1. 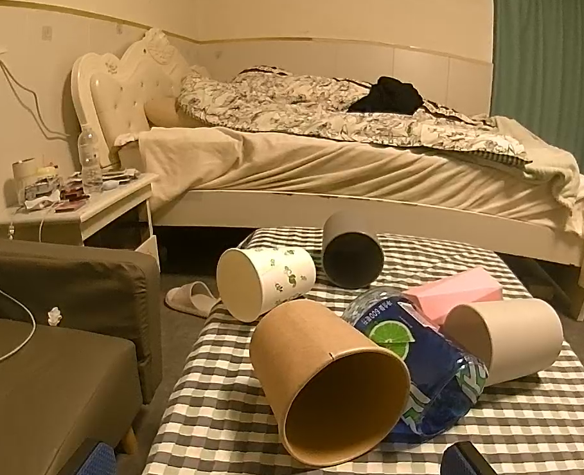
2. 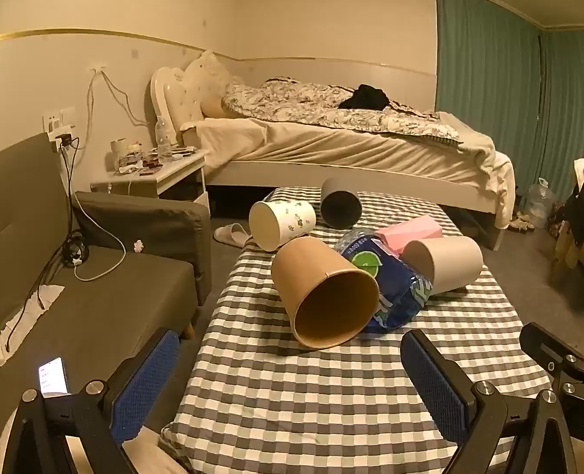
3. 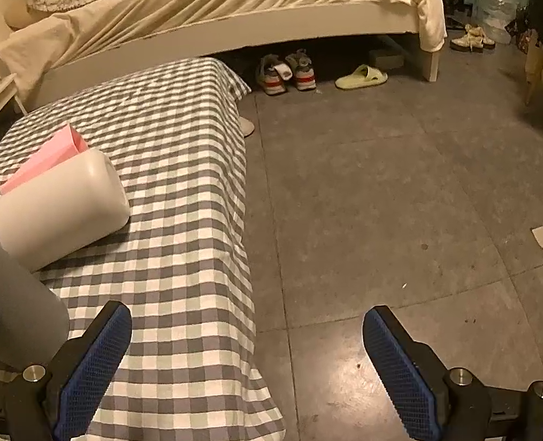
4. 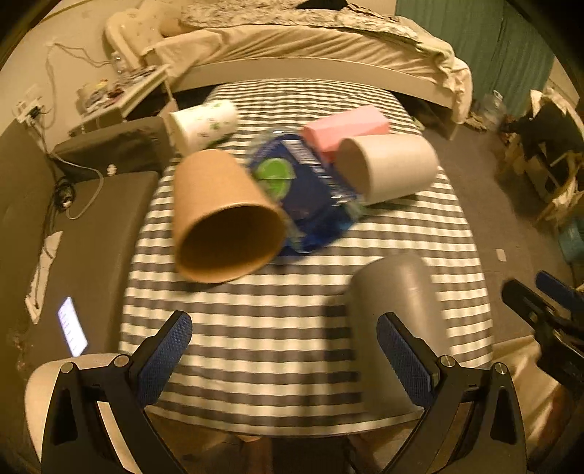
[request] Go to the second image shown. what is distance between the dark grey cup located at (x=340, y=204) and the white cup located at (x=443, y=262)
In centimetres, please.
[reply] 21.7 cm
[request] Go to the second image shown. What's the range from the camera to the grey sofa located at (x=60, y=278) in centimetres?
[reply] 58.9 cm
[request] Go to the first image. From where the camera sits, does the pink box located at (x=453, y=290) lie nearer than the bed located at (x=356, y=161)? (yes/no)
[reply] yes
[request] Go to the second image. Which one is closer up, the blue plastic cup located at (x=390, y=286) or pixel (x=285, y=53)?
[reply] the blue plastic cup located at (x=390, y=286)
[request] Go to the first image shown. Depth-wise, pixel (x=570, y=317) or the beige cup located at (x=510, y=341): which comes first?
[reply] the beige cup located at (x=510, y=341)
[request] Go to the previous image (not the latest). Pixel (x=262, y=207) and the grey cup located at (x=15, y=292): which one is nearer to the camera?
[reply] the grey cup located at (x=15, y=292)
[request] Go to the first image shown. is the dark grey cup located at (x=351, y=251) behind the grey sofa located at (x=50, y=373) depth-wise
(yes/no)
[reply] no
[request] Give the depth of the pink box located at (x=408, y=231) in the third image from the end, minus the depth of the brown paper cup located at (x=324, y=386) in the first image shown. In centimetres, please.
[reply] 6.4 cm
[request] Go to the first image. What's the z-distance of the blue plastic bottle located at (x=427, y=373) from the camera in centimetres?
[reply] 22.8 cm
